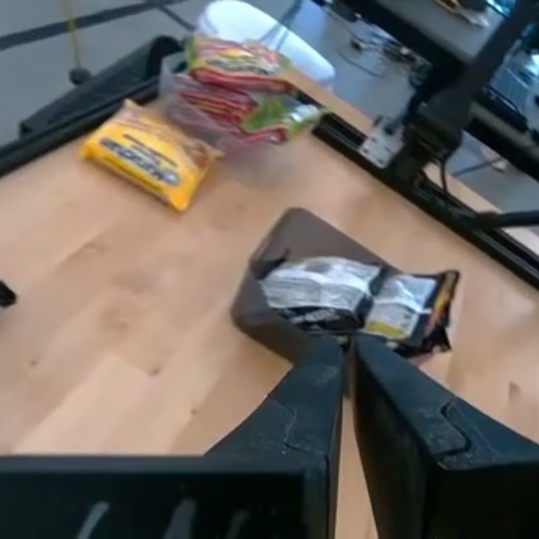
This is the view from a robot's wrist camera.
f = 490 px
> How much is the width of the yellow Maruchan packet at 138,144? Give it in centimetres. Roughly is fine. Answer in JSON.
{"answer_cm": 13}
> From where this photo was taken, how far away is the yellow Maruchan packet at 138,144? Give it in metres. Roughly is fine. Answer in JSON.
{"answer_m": 0.57}
